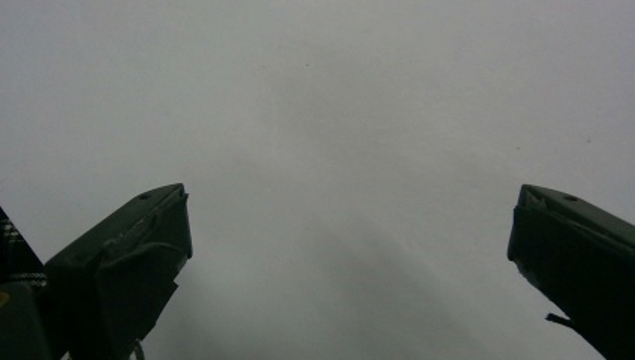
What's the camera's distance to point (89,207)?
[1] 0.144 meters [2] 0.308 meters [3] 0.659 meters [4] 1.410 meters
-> [1] 0.144 meters
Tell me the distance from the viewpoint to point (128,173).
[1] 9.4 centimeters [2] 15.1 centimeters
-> [2] 15.1 centimeters
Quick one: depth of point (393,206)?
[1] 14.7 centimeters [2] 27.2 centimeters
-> [1] 14.7 centimeters
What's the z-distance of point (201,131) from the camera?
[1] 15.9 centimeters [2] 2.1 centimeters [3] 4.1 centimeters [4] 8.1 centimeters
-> [1] 15.9 centimeters
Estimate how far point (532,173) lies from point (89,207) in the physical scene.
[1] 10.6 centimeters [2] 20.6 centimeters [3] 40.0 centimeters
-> [2] 20.6 centimeters
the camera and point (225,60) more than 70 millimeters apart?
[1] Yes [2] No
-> [1] Yes
